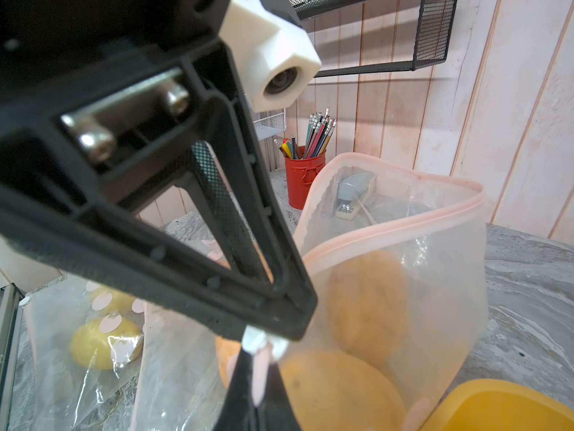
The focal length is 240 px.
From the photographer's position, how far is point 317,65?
0.106 m

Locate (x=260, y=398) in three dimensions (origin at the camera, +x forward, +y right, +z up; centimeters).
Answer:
(6.4, -0.7, -4.6)

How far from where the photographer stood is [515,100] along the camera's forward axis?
0.418 meters

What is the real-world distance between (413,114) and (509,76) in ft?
0.450

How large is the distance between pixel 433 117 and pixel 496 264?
0.858ft

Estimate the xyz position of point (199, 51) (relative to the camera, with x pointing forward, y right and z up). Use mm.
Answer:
(58, -22, 38)

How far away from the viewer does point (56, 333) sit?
0.988ft

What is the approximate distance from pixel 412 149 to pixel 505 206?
0.178m

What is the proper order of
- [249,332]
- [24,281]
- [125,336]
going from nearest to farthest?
[249,332], [125,336], [24,281]

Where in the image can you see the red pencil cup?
[301, 182]

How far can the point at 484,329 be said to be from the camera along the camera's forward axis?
1.042 ft

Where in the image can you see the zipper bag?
[448,283]

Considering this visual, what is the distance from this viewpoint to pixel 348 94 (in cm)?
59.3

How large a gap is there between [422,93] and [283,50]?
0.503 metres

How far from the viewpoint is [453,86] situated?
458 millimetres

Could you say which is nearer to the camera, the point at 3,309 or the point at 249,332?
the point at 249,332

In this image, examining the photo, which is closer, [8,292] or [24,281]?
[8,292]

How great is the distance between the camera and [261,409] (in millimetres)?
62

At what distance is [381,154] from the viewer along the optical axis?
590 mm
